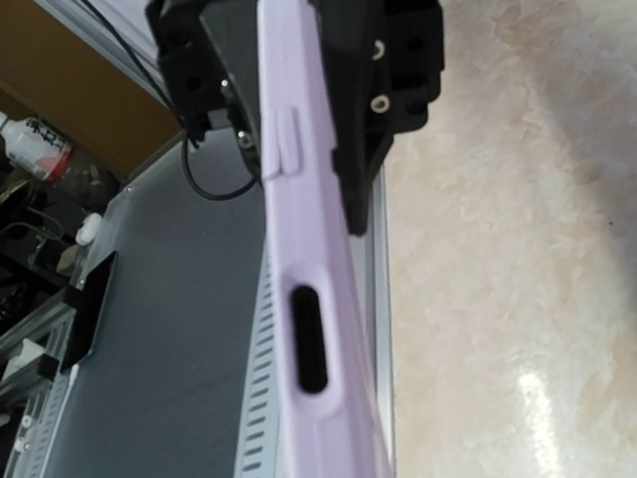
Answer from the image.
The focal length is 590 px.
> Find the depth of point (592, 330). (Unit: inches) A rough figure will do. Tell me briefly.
From where the picture was taken, point (592, 330) is about 10 inches away.
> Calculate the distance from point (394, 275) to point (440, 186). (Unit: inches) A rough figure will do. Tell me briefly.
From point (394, 275) to point (440, 186) it is 3 inches.
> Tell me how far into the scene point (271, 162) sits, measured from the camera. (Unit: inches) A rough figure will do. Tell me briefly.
Relative to the camera, point (271, 162) sits at a depth of 4 inches.
